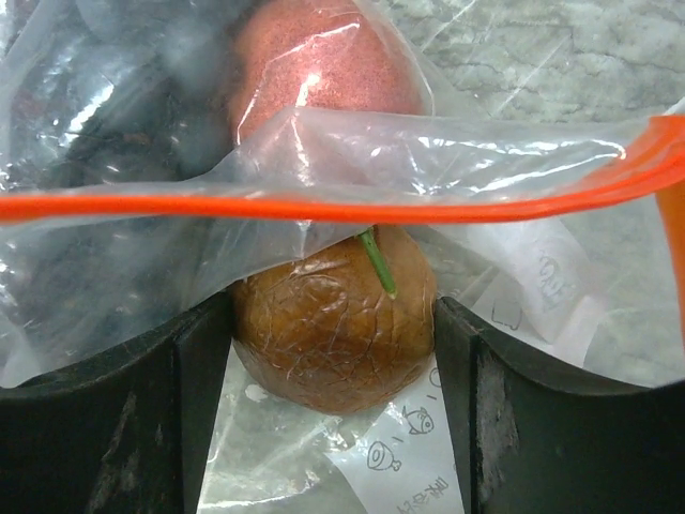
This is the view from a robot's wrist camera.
> What depth does the camera see the spot at pixel (489, 97) at, in inches? Reply in plain English.
It's roughly 5.8 inches from the lens.
> Camera-to-spot at pixel (304, 47) range, in inches? Reply in plain English.
4.5 inches.
> From this vantage point, how far off is the spot at pixel (632, 214), in inches? Reply in plain English.
Depth: 5.7 inches.
